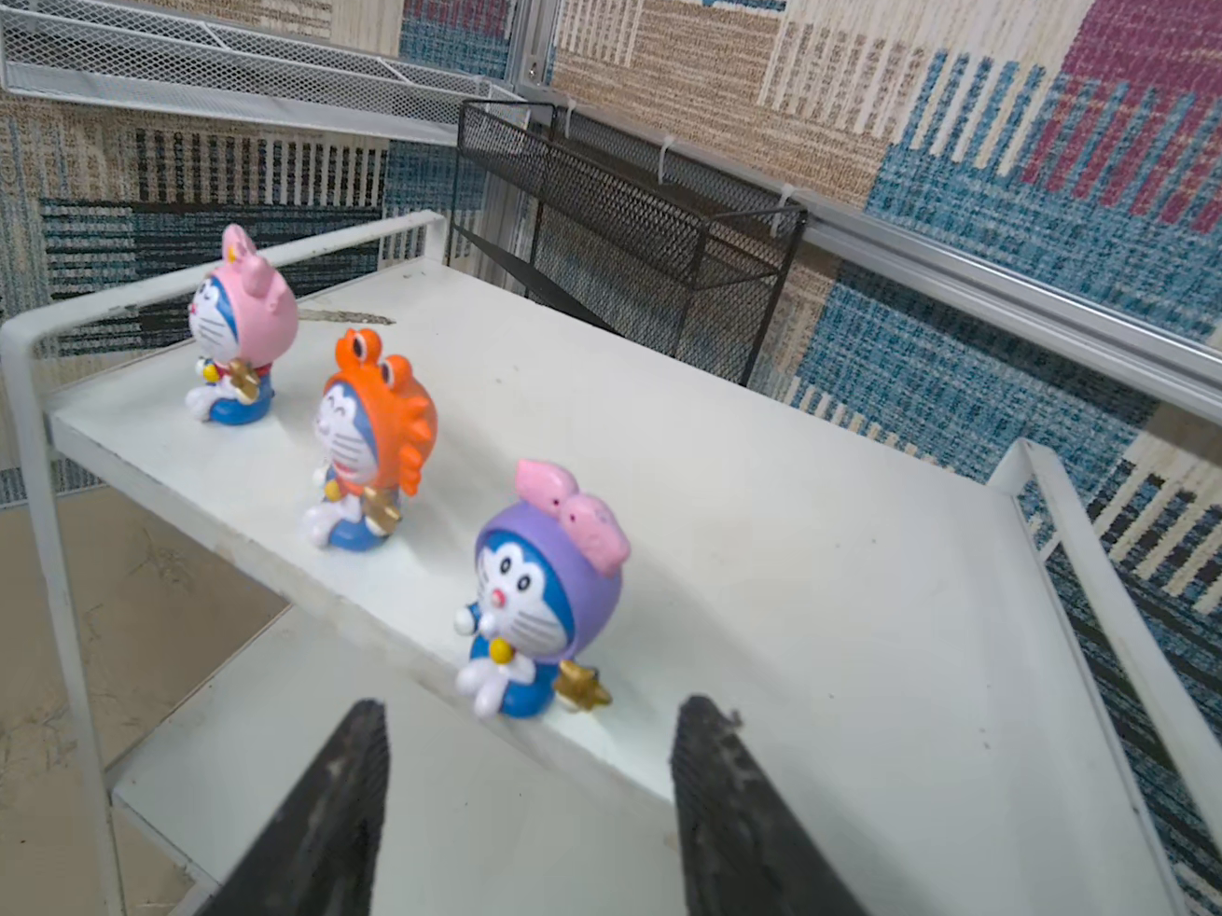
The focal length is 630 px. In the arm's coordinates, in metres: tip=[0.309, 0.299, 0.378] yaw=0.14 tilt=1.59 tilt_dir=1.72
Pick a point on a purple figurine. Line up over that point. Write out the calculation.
Purple figurine: pixel (544, 597)
Spot straight below the gripper: (488, 863)
Offset right in the picture ≈ 0.002 m
Offset up in the picture ≈ 0.022 m
Picture right, in the arm's axes = (cos(yaw), sin(yaw)) = (cos(0.14), sin(0.14)) = (0.990, 0.140)
Picture up, in the arm's axes = (-sin(yaw), cos(yaw)) = (-0.140, 0.990)
Move = offset right * picture right + offset up * picture up = 0.002 * (0.990, 0.140) + 0.022 * (-0.140, 0.990) = (-0.001, 0.022) m
Target = tip + move = (0.309, 0.299) + (-0.001, 0.022) = (0.308, 0.321) m
Distance to move = sqrt((-0.001)^2 + 0.022^2) = 0.022 m
Lined up before moving (within 0.02 m)? 0.022 >= 0.02, so no
